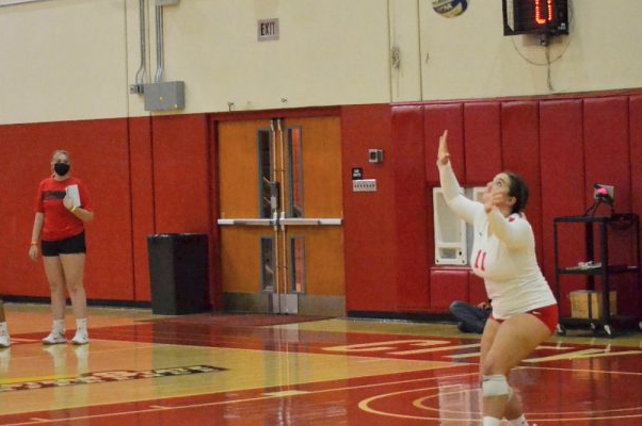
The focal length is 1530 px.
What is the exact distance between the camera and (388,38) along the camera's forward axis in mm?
20644

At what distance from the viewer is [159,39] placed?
2355 centimetres

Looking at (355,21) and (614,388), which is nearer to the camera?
(614,388)

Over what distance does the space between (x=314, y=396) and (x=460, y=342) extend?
477 centimetres

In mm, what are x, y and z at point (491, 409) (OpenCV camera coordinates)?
(1068, 1237, 9577)

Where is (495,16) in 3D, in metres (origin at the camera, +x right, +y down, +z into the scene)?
(2.22, -2.51, 19.42)

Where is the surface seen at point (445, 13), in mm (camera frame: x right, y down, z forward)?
(1449, -2334, 17792)

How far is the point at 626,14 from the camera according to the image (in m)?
18.1

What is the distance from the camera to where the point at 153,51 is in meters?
23.7

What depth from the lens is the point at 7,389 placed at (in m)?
14.5

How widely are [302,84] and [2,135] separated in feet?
22.5

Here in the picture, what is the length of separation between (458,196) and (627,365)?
5517 mm

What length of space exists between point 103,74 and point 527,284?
15.6m

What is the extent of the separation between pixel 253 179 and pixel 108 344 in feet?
15.8

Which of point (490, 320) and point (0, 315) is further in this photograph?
point (0, 315)

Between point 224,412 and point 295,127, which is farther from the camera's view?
point 295,127

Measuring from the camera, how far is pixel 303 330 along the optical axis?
786 inches

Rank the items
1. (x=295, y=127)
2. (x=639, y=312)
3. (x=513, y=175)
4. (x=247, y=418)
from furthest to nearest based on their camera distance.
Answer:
1. (x=295, y=127)
2. (x=639, y=312)
3. (x=247, y=418)
4. (x=513, y=175)

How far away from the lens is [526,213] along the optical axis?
1894 centimetres

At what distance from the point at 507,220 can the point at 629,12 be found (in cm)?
917

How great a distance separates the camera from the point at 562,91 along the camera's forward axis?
18.8 metres

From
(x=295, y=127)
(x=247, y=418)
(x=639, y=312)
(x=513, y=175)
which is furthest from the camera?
(x=295, y=127)

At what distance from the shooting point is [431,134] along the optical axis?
20064 mm
